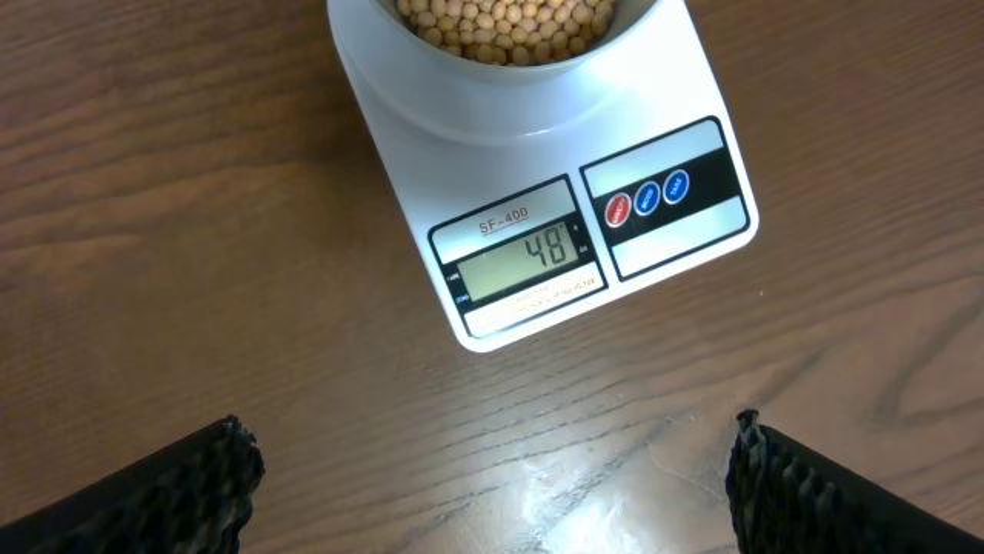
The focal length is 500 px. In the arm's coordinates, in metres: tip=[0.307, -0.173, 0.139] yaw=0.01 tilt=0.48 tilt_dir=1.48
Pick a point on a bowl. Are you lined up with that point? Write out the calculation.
Bowl: pixel (463, 93)
Going straight down, the gripper lands at: (477, 354)
Error right in the image ≈ -0.008 m
Error up in the image ≈ 0.110 m
Image right, in the arm's axes = (cos(yaw), sin(yaw)) = (cos(0.01), sin(0.01)) = (1.000, 0.010)
Image up, in the arm's axes = (-sin(yaw), cos(yaw)) = (-0.010, 1.000)
Move = error right * image right + error up * image up = -0.008 * (1.000, 0.010) + 0.110 * (-0.010, 1.000) = (-0.009, 0.110) m
New position = tip + move = (0.307, -0.173) + (-0.009, 0.110) = (0.298, -0.063) m
Length of the move = sqrt((-0.009)^2 + 0.110^2) = 0.110 m
Lined up (within 0.02 m)? 0.110 >= 0.02, so no
